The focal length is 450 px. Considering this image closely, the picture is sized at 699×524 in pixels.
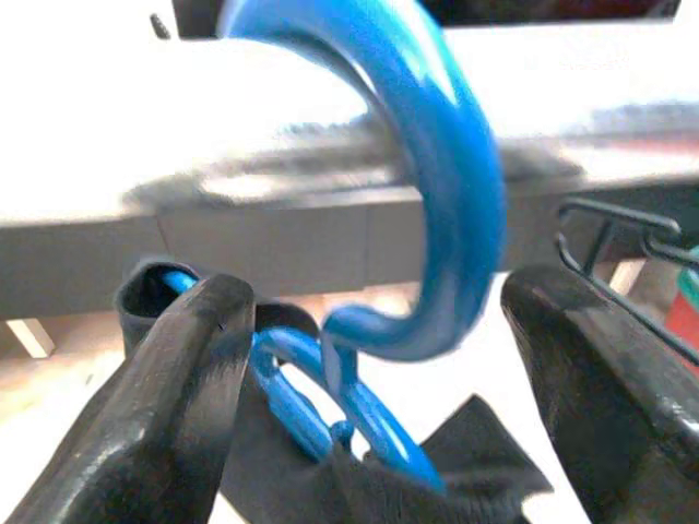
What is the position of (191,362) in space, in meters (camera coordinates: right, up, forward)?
(-0.024, -0.015, 0.065)

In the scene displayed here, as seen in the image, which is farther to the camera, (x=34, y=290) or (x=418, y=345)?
(x=34, y=290)

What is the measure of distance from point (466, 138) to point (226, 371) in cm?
5.6

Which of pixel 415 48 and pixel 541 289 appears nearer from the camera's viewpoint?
pixel 415 48

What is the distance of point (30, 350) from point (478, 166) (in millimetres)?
1246

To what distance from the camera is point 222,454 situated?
0.08 metres

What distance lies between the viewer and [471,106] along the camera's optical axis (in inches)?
2.50

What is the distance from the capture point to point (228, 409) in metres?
0.08

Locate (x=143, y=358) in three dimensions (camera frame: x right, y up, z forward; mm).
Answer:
(-31, -15, 65)

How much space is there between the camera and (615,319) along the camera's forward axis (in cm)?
7.0

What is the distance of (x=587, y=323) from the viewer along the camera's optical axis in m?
0.07

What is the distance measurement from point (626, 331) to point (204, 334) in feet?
0.22

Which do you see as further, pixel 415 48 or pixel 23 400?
pixel 23 400

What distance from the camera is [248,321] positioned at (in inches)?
3.74

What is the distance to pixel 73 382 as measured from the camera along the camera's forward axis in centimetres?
97.8

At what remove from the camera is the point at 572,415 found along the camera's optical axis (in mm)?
72

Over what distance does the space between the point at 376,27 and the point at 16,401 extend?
1.19 metres

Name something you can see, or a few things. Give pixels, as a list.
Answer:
- long silver metal rail [328, 235]
- blue plastic hanger [438, 206]
